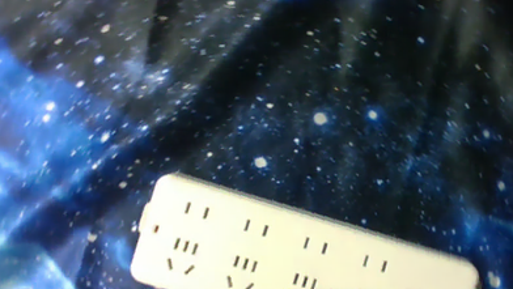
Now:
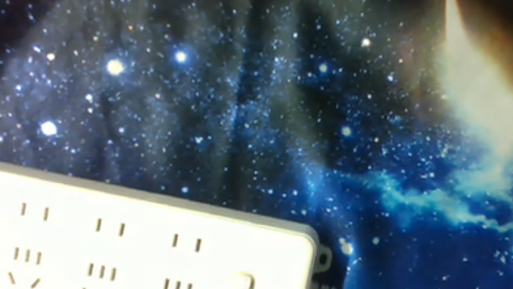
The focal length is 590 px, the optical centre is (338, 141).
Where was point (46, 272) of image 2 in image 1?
[259, 278]
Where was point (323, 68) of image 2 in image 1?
[486, 134]
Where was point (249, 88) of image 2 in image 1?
[424, 144]
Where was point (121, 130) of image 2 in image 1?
[318, 168]
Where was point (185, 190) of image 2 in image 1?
[364, 221]
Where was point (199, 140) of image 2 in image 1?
[380, 182]
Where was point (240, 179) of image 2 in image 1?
[409, 217]
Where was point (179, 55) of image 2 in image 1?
[372, 114]
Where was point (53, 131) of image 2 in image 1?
[263, 164]
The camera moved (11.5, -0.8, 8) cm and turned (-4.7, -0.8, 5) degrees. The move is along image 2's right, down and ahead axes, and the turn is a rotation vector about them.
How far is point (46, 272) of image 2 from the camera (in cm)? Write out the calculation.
In image 1: (259, 278)
Lens distortion: small
Corrected for the turn = (259, 278) rotated by (4.7, 0.8, -5) degrees = (278, 234)
Shift in x = 278 - 46 = 232 px
Pixels from centre = 278 - 338 = -60 px
Depth = (focal length * move right - pixels from centre * move ahead) / shift = (590 * 11.5 - (-60) * 8) / 232 = (6785 - (-480)) / 232 = 7265 / 232 = 31.3 cm
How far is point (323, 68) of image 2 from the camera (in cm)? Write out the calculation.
In image 1: (486, 134)
Lens distortion: small
Corrected for the turn = (486, 134) rotated by (4.7, 0.8, -5) degrees = (492, 72)
Shift in x = 492 - 323 = 169 px
Pixels from centre = 492 - 338 = 154 px
Depth = (focal length * move right - pixels from centre * move ahead) / shift = (590 * 11.5 - 154 * 8) / 169 = (6785 - 1232) / 169 = 5553 / 169 = 32.9 cm
